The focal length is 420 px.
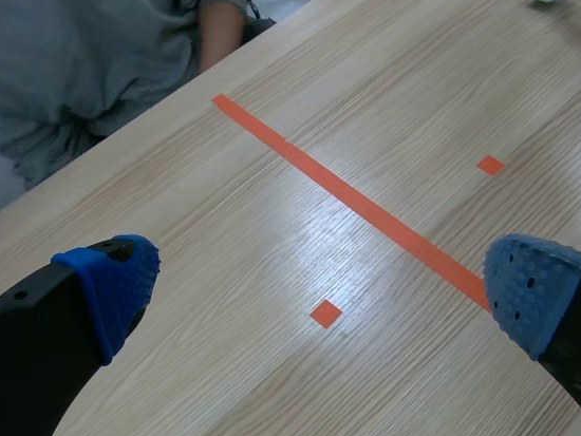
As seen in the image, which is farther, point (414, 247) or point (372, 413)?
point (414, 247)

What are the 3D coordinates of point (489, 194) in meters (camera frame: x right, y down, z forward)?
(0.185, -0.021, 0.386)

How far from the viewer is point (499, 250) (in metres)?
0.101

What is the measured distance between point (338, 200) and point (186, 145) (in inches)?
8.42

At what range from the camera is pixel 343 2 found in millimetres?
625

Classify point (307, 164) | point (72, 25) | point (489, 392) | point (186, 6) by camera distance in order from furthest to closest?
point (186, 6)
point (72, 25)
point (307, 164)
point (489, 392)

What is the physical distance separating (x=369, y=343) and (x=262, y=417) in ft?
0.332

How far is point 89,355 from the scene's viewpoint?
0.088m

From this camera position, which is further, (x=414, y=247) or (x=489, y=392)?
(x=414, y=247)

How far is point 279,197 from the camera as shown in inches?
17.17

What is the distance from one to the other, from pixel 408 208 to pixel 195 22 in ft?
1.867

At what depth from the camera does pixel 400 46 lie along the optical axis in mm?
539

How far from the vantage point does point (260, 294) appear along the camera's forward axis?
1.231ft

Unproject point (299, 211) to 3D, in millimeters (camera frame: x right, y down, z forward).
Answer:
(9, -6, 420)

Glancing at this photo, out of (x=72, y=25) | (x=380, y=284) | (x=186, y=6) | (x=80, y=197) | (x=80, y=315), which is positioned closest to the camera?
(x=80, y=315)

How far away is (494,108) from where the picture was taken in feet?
1.465

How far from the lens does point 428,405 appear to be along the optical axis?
0.963ft

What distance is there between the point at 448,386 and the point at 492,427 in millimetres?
37

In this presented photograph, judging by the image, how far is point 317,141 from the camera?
1.546 ft

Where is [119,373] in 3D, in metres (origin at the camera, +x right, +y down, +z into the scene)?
(-0.151, 0.137, 0.359)

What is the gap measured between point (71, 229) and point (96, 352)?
1.432 feet

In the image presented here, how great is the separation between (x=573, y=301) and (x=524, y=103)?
43.2 centimetres

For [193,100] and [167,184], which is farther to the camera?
[193,100]
